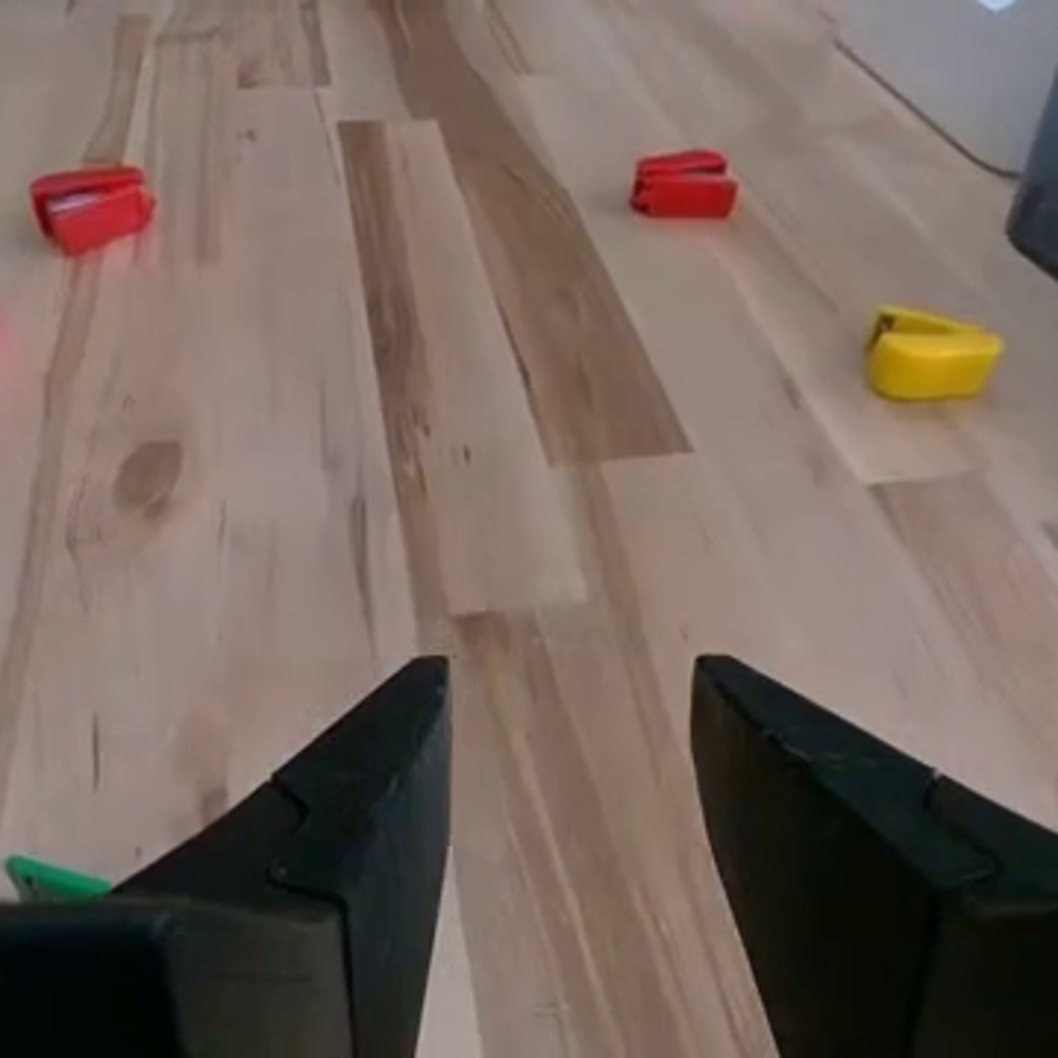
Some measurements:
Input: Tell me if the yellow stapler is wider than 8 centimetres. Yes or no?
Output: no
Input: Give me the depth of the yellow stapler. Answer in cm.
Output: 29.3
